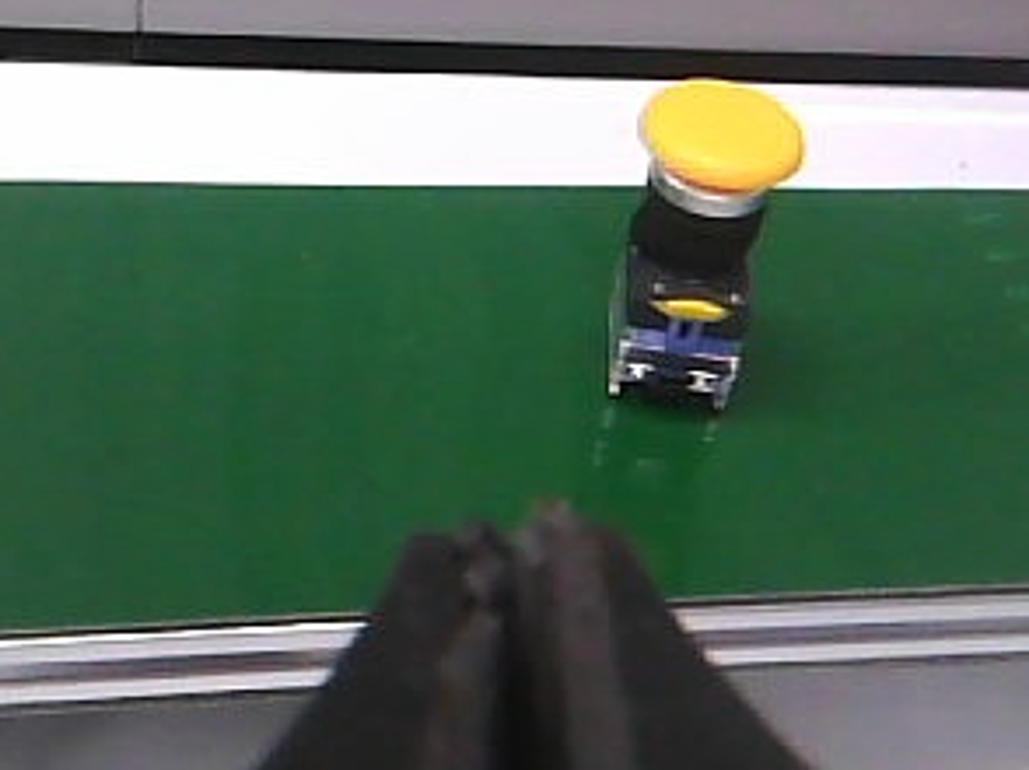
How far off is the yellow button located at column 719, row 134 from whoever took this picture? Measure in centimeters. approximately 37.9 centimeters
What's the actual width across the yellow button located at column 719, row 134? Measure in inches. approximately 1.4 inches
